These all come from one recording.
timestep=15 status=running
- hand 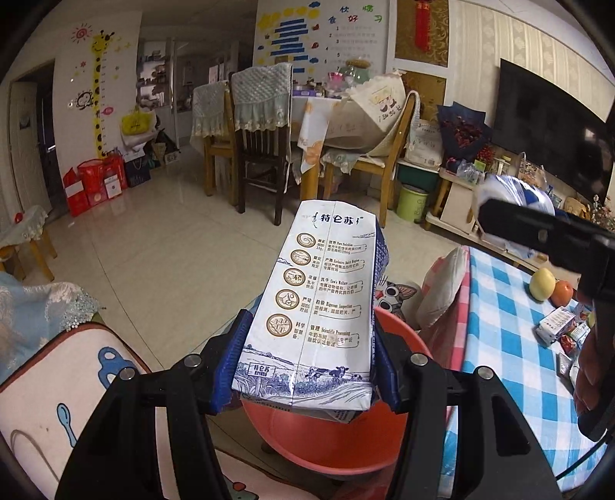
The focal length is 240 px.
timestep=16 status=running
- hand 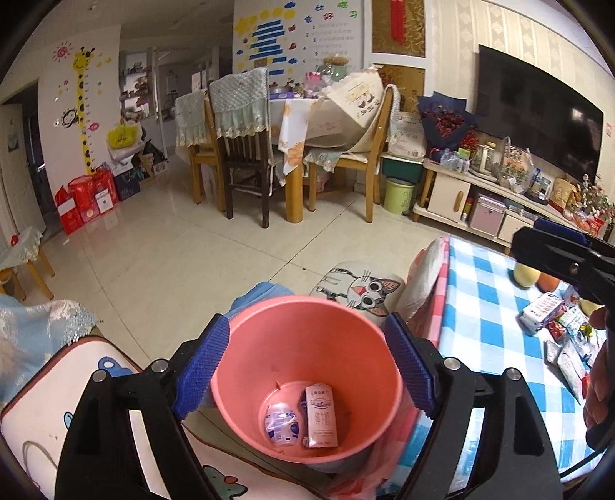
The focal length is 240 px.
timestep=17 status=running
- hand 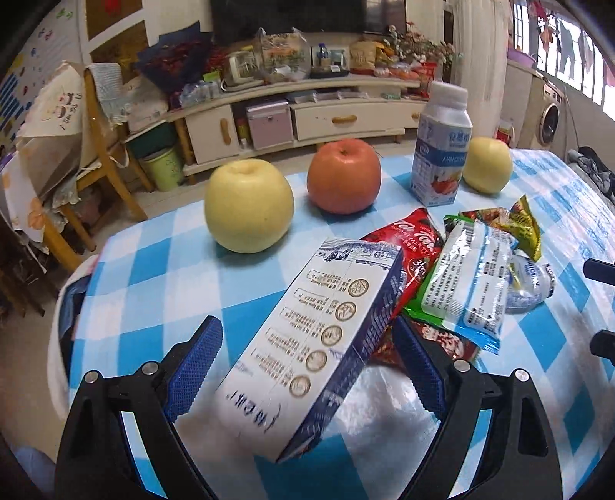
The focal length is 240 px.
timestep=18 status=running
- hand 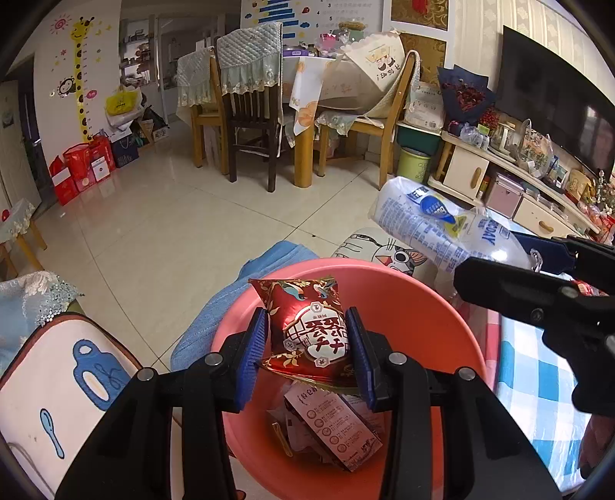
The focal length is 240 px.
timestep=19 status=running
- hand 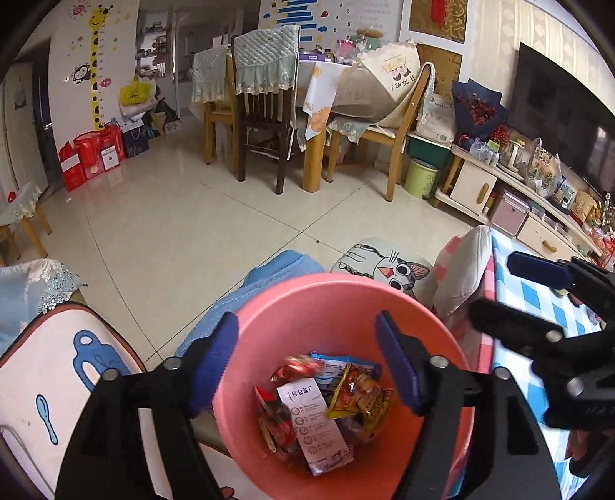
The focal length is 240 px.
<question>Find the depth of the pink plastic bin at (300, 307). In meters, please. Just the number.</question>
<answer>0.226</answer>
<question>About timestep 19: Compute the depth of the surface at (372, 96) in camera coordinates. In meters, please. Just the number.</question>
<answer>1.067</answer>
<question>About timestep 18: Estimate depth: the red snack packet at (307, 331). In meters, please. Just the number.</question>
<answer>0.099</answer>
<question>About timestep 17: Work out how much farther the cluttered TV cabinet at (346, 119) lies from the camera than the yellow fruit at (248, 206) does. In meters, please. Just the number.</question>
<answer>0.976</answer>
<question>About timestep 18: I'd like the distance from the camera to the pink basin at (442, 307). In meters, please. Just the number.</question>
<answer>0.189</answer>
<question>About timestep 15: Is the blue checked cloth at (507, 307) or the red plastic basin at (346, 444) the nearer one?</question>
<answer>red plastic basin</answer>
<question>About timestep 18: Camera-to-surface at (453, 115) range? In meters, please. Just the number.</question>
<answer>1.088</answer>
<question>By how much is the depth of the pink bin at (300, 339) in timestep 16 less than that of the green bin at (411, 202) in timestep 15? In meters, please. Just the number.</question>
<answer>1.192</answer>
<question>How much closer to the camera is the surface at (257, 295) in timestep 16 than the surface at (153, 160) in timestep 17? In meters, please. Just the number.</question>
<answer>0.648</answer>
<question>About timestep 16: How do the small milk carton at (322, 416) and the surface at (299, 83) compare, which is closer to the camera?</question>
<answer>small milk carton at (322, 416)</answer>
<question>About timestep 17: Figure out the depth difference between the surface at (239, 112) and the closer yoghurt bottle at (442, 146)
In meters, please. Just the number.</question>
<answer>0.834</answer>
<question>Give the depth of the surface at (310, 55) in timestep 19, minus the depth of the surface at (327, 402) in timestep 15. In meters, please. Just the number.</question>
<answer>0.807</answer>
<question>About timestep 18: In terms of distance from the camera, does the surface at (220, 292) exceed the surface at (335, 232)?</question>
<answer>No.</answer>
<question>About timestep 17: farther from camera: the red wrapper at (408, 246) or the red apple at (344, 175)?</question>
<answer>red apple</answer>
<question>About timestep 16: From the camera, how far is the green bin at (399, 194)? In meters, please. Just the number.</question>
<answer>1.563</answer>
